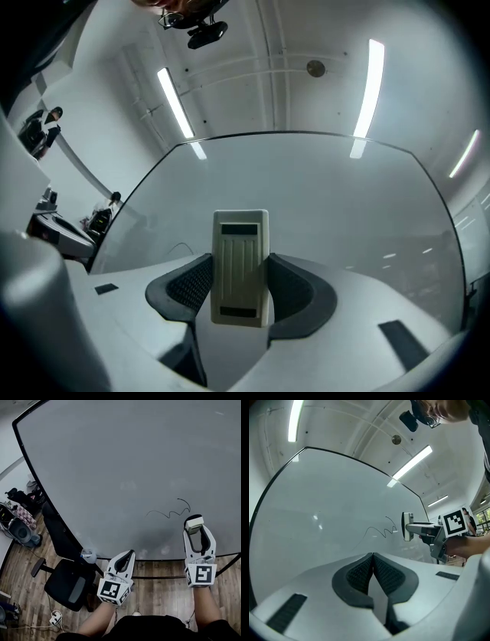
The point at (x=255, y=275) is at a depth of 3.3 in.
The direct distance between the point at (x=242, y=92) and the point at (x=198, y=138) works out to 58.3 in.
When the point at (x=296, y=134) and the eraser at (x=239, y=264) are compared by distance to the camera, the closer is the eraser at (x=239, y=264).
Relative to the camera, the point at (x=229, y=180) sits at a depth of 11.3 in.
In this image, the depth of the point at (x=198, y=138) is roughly 101.1 in.
